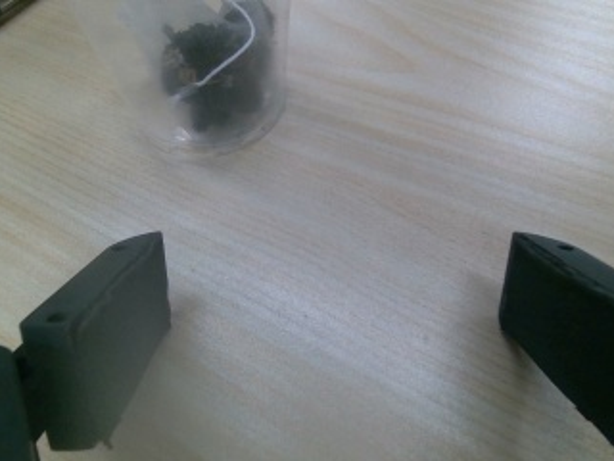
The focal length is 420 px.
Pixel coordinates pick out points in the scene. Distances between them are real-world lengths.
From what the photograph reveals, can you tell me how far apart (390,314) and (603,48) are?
5.21 inches

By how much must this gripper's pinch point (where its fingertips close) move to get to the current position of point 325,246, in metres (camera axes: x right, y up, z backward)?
(-0.001, 0.002, -0.001)

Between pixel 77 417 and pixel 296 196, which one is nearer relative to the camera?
pixel 77 417

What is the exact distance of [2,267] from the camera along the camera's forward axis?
0.356 feet

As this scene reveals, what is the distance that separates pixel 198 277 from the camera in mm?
109

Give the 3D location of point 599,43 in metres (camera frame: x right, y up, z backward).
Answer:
(0.108, 0.069, -0.155)

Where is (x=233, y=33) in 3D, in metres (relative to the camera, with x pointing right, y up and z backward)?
(-0.018, 0.048, -0.101)

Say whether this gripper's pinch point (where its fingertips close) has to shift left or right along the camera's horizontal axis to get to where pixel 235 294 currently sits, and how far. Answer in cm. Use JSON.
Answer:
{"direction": "left", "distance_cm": 2.4}

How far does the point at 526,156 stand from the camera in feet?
0.425

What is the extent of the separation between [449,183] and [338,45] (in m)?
0.068

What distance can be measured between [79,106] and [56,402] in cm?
10.8

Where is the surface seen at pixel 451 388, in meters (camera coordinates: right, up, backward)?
(0.033, -0.037, -0.097)

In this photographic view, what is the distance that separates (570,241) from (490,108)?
0.165 ft

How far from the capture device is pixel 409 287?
10.9 cm

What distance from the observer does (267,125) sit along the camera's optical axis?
130 mm

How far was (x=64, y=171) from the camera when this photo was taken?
0.124 m

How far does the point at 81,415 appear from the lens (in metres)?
0.062

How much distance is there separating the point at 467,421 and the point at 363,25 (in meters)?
0.137

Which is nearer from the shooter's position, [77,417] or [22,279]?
[77,417]

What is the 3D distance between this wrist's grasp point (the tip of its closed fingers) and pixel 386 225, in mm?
18

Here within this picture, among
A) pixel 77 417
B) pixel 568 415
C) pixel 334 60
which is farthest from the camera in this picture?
pixel 334 60

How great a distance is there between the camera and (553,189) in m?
0.124

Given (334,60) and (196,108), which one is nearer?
(196,108)

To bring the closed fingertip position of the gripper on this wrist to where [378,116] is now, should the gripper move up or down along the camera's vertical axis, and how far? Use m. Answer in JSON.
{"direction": "up", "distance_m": 0.044}

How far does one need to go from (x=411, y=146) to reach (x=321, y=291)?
0.182 feet

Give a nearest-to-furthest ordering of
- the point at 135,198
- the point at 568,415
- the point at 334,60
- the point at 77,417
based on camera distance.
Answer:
the point at 77,417 → the point at 568,415 → the point at 135,198 → the point at 334,60

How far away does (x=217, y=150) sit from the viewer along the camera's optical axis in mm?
127
